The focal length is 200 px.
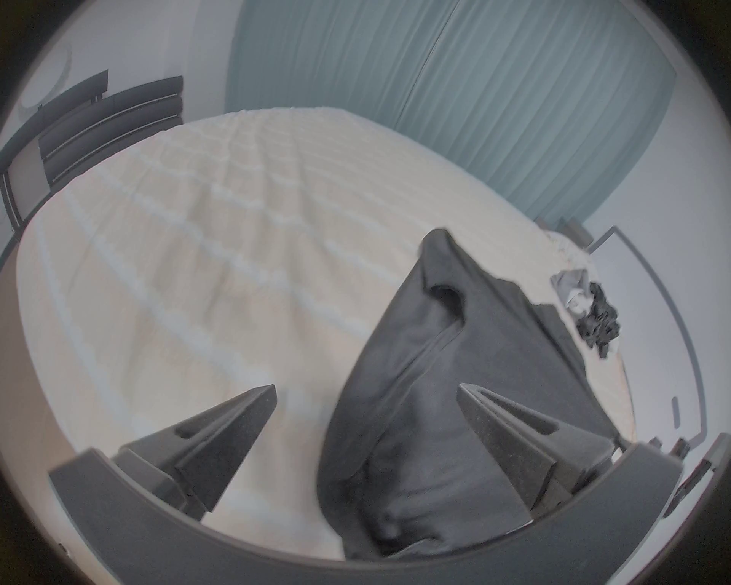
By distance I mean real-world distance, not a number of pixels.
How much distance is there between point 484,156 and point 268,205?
1.56m

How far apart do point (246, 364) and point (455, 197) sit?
62.6 centimetres

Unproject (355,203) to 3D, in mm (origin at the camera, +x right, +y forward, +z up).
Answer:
(-13, 286, 135)

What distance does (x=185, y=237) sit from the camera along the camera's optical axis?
0.15 meters

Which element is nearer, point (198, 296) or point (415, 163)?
point (198, 296)

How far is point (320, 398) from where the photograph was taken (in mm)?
128

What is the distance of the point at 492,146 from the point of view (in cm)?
101.9

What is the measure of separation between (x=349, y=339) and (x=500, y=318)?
0.22 m

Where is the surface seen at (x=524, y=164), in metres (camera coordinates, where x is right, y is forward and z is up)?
(1.142, 1.008, 0.916)

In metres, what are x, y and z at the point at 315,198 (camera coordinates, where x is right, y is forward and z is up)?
(-0.068, 0.256, 0.130)

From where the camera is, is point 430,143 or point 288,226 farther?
point 430,143

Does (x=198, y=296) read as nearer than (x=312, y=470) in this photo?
No

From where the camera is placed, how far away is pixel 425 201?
395 mm

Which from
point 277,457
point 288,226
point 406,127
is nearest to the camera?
point 277,457

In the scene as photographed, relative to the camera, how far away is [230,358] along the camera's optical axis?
119mm

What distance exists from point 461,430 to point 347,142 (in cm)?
64.4

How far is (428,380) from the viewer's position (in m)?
0.16

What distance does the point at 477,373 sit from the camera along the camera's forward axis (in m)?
0.18

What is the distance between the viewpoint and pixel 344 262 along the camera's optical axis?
21.0 cm

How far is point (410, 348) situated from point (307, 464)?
125mm

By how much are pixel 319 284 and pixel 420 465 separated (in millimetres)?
171

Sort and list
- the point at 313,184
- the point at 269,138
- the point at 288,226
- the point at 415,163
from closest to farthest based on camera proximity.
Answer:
the point at 288,226
the point at 313,184
the point at 269,138
the point at 415,163

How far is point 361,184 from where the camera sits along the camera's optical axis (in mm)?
333
